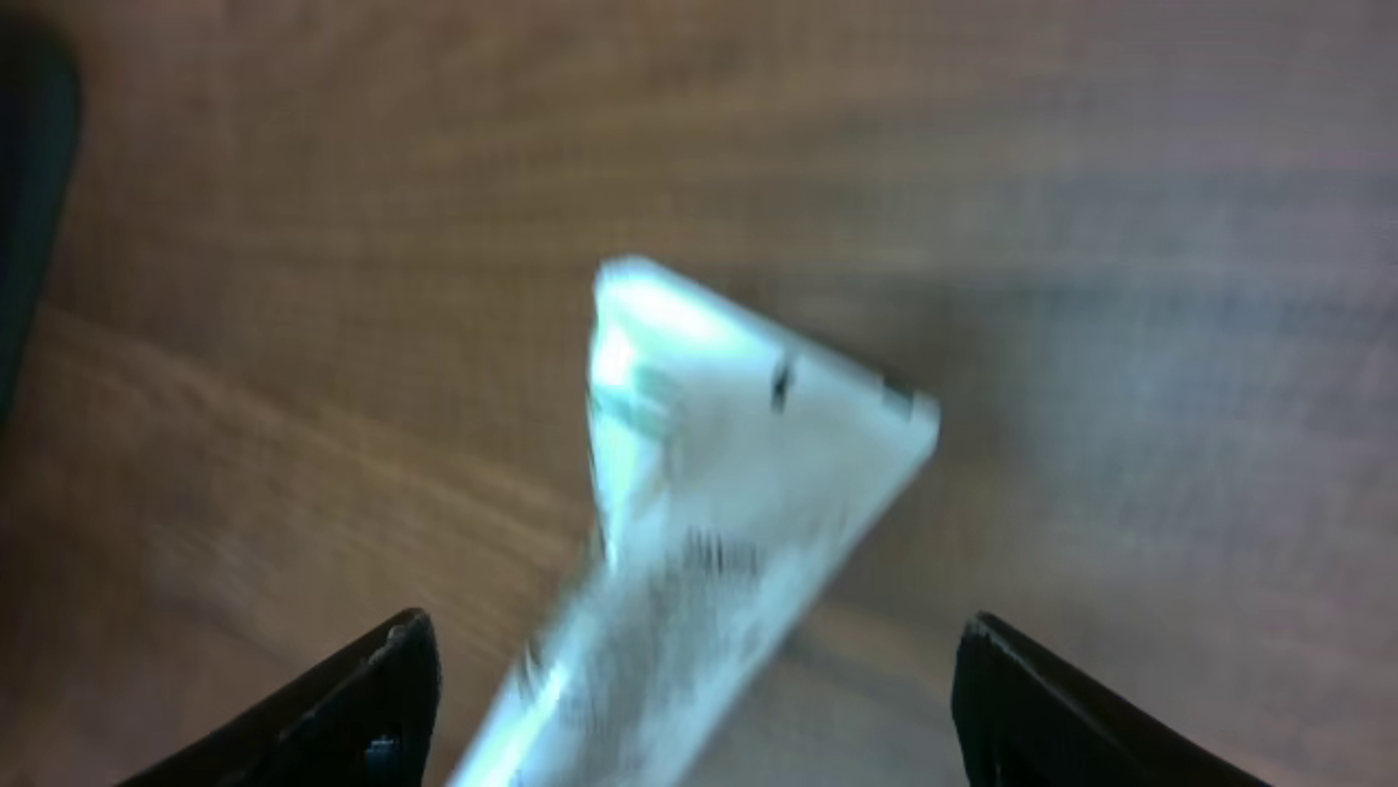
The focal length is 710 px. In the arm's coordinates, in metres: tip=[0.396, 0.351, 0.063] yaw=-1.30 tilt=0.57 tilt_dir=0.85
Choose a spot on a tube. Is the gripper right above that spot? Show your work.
Tube: pixel (715, 534)
Where the gripper would land: (789, 561)
Gap right in the picture ~ -0.016 m
Gap up in the picture ~ 0.006 m
Picture right, in the arm's axes = (cos(yaw), sin(yaw)) = (cos(-1.30), sin(-1.30)) = (0.267, -0.964)
Picture up, in the arm's axes = (-sin(yaw), cos(yaw)) = (0.964, 0.267)
Move = gap right * picture right + gap up * picture up = -0.016 * (0.267, -0.964) + 0.006 * (0.964, 0.267) = (0.002, 0.017) m
Target = tip + move = (0.396, 0.351) + (0.002, 0.017) = (0.398, 0.368) m
Length of the move = sqrt(0.002**2 + 0.017**2) = 0.017 m
Lined up (within 0.02 m)? 0.017 < 0.02, so yes
